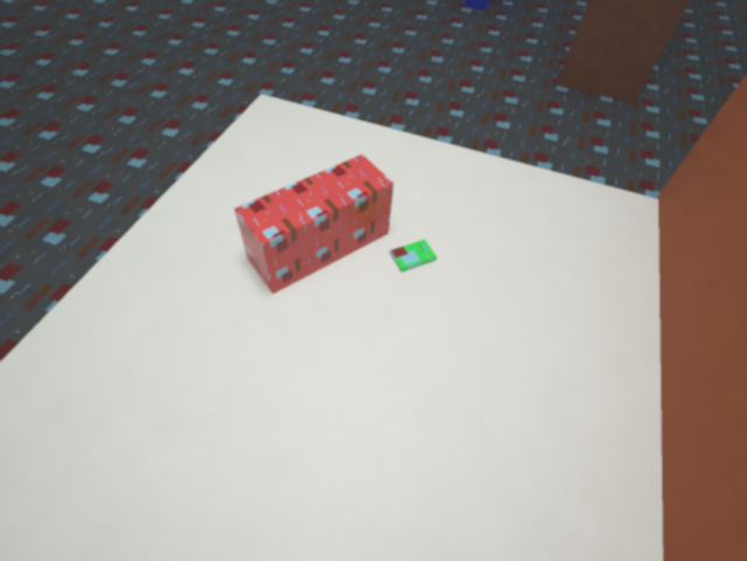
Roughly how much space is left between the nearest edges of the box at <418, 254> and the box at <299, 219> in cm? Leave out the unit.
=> 4
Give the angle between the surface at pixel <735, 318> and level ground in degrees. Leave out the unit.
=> 90
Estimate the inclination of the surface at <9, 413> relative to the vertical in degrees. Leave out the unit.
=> 90
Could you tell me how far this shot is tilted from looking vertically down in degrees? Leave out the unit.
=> 37
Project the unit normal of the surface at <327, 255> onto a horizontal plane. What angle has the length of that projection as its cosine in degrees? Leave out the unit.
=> 0
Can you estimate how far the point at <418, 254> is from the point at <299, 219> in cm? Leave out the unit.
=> 22
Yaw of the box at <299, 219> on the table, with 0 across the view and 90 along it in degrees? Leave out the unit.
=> 36
